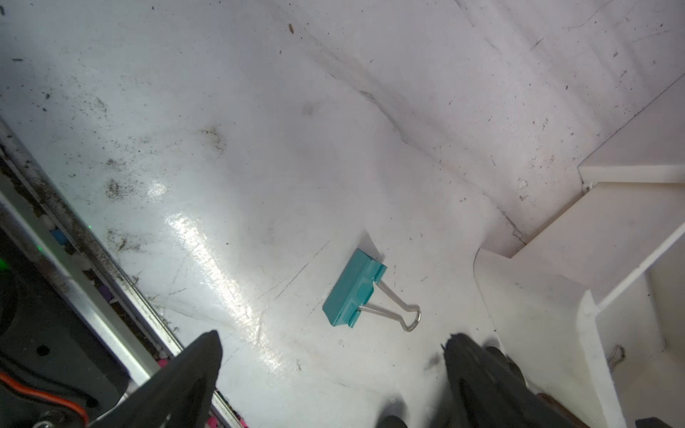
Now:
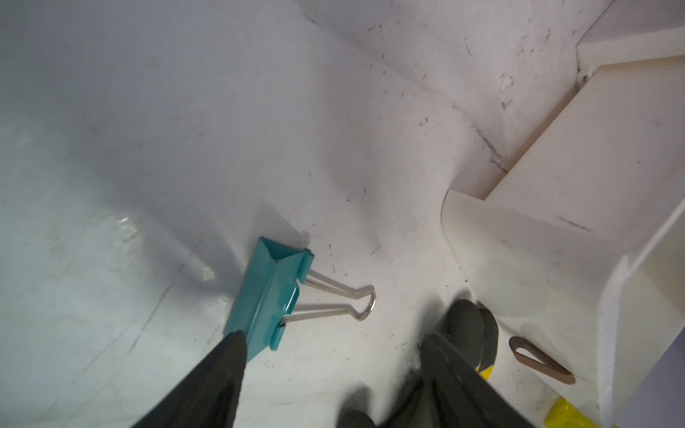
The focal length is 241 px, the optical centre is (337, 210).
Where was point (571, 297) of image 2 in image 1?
[561, 323]
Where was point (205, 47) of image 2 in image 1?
[357, 150]
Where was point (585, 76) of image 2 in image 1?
[588, 187]
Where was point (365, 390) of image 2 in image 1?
[402, 405]
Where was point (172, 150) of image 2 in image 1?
[330, 192]
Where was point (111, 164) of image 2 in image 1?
[305, 194]
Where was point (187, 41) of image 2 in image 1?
[350, 147]
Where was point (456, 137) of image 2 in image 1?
[485, 212]
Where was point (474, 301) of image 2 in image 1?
[503, 351]
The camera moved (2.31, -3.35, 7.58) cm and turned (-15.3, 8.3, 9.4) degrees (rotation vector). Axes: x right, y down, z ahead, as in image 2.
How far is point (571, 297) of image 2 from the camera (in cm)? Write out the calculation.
Same point in image 1: (561, 323)
Lens distortion: small, but non-square pixels can throw off triangulation
Depth ≈ 9.9 cm
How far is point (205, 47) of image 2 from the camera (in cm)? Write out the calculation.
Same point in image 1: (357, 150)
Lens distortion: small, but non-square pixels can throw off triangulation
Depth ≈ 7.9 cm
